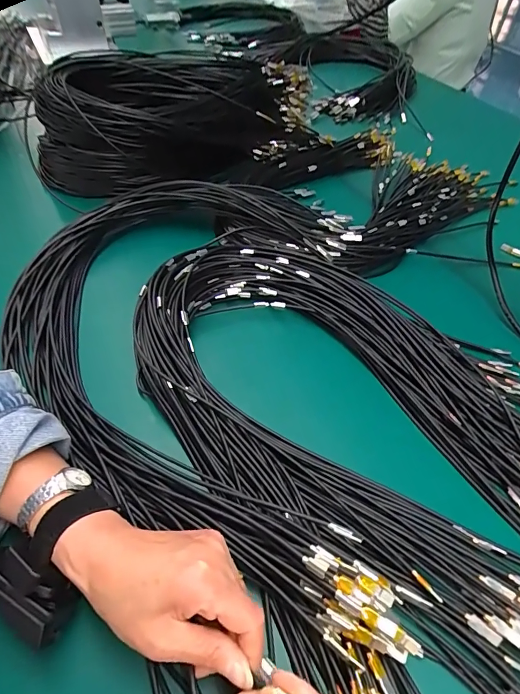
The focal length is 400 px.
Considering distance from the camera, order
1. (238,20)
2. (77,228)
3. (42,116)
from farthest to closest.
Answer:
(238,20) > (42,116) > (77,228)

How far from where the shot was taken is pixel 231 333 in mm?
480

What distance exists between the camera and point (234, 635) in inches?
9.08

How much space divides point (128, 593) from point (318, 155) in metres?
0.72

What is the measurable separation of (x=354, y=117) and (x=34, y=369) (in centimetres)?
87.2

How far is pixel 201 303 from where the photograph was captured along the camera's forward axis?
484 mm

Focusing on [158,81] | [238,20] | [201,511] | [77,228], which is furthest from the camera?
[238,20]

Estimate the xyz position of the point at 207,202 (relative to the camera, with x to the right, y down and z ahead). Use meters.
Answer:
(-0.077, -0.213, 0.590)

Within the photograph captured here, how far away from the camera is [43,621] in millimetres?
240

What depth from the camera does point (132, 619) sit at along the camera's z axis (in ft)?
0.74

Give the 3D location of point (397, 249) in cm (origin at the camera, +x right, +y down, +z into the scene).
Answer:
(19.5, -13.8, 56.6)

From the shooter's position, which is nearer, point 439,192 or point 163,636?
point 163,636

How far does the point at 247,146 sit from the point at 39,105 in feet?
1.12

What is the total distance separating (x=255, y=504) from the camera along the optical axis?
0.30m

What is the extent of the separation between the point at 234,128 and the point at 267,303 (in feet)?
1.27

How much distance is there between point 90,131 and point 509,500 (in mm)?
697

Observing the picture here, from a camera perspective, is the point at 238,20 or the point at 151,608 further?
the point at 238,20

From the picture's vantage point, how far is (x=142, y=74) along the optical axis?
0.67 m

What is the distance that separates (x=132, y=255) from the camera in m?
0.58

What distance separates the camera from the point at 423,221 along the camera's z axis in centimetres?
61.9

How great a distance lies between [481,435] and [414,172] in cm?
54.4

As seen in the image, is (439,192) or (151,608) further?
(439,192)

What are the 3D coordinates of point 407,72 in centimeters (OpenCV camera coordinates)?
(38.3, -71.2, 103.6)
